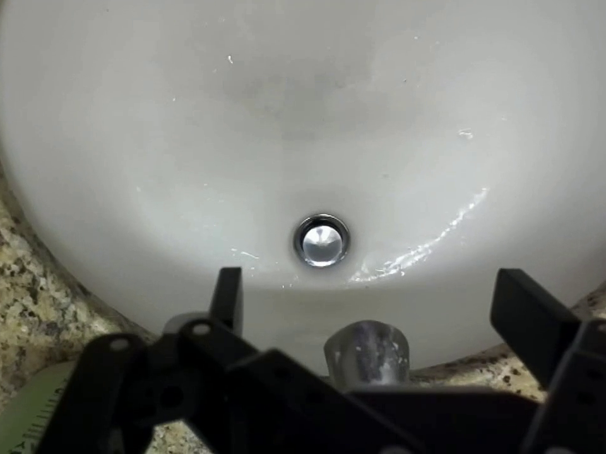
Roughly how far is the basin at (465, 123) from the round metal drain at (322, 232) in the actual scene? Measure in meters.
0.107 m.
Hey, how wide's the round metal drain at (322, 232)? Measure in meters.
0.035 m.
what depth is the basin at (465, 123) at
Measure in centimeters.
27.3 cm.
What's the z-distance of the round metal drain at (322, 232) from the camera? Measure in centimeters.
29.4 cm.
